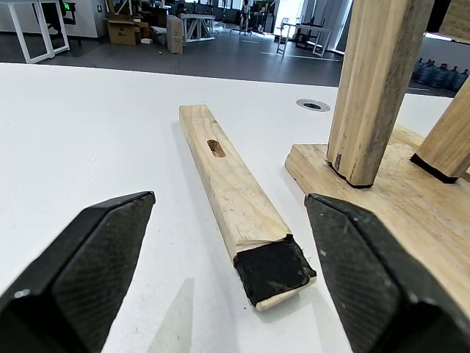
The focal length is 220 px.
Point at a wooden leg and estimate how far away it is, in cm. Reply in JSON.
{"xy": [387, 29], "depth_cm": 11.9}
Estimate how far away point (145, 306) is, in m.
0.111
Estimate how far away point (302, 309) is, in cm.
12.0
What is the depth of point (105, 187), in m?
0.173
